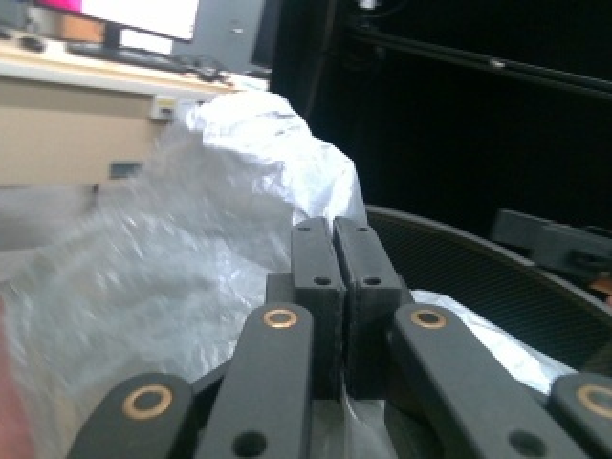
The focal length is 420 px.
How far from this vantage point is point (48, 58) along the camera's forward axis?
1237 mm

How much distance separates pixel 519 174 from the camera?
116.0 cm

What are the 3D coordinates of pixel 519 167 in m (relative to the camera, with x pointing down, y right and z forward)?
(-0.170, 0.581, 1.156)

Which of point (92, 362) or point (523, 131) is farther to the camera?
point (523, 131)

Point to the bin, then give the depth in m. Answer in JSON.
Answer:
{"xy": [503, 297], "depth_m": 0.271}

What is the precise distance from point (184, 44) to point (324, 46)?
30.93 inches

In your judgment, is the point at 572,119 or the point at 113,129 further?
the point at 113,129

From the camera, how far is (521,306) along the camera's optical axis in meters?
0.265

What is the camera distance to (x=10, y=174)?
50.67 inches

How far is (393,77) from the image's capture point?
141.8 centimetres

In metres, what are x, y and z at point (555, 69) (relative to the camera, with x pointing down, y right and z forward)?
(-0.399, 0.621, 1.056)

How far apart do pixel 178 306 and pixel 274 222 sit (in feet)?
0.137

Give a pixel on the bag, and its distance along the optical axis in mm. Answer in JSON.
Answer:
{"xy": [169, 268], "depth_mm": 136}

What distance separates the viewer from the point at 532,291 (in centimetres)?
26.1

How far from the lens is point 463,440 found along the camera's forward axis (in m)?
0.050

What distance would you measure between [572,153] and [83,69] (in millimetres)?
1421

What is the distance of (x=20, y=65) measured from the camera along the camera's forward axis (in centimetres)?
114.3

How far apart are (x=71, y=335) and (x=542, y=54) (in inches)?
49.52

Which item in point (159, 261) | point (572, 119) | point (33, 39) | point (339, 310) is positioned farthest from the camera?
point (33, 39)
